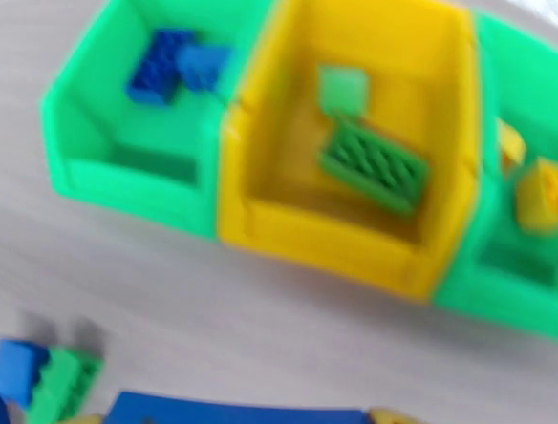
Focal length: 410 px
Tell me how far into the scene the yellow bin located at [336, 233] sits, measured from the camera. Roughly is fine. The yellow bin located at [336, 233] sits about 20 centimeters away.
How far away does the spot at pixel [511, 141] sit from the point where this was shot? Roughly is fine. Approximately 22 centimeters.
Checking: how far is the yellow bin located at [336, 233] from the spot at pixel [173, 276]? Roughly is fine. I'd say 11 centimeters.
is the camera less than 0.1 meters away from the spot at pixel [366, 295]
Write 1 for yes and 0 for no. 0
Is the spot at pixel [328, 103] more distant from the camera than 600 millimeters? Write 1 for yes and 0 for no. 0
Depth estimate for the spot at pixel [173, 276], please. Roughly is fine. The camera is 24 centimeters from the spot at pixel [173, 276].
